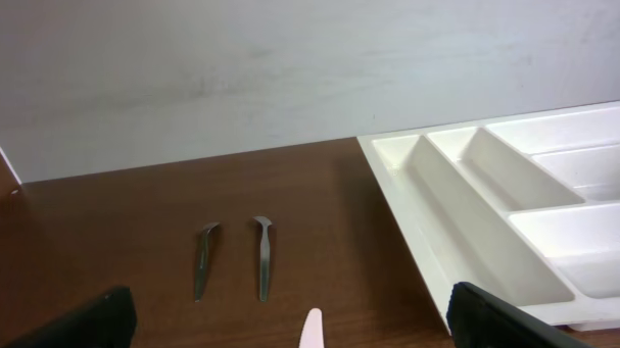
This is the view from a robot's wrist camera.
distance from fingertips to the white plastic knife = 20cm
lateral gap from the gripper to the white container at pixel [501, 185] = 26cm to the right
TCP to the white container along tool axis = 30cm
